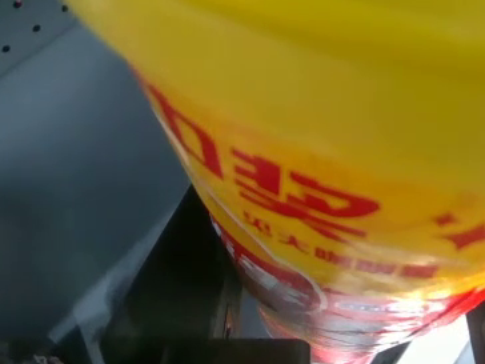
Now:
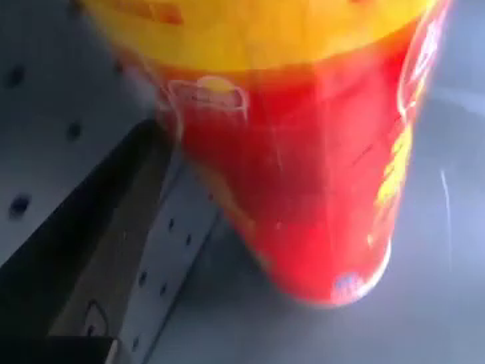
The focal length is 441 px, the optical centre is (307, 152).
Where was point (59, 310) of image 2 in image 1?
on the gripper
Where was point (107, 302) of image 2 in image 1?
on the gripper
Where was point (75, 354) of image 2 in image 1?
on the gripper
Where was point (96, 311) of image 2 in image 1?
on the gripper
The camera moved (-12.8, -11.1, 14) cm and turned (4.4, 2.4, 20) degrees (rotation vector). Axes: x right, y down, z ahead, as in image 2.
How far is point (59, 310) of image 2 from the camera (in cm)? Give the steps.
In image 1: it moves with the camera, so can't triangulate
Estimated depth ≈ 6.8 cm
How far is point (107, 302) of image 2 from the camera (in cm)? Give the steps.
In image 1: it moves with the camera, so can't triangulate
Estimated depth ≈ 8.2 cm
